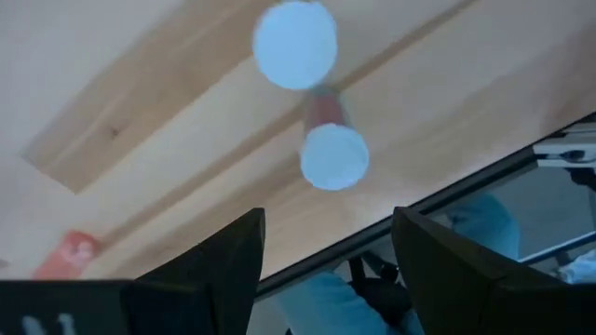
Prompt: Estimate how far from the lens the point at [443, 246] is.
Response: About 7.4 centimetres from the camera.

Prompt: How far from the camera would you say the small bottle near [332, 155] is?
Response: Maybe 11.2 centimetres.

Prompt: Find the distance between the point at [371, 130] and the camera.
Response: I'd say 18.0 centimetres.

Prompt: At what distance from the camera does the point at [469, 277] appear?
Response: Looks like 6.3 centimetres.

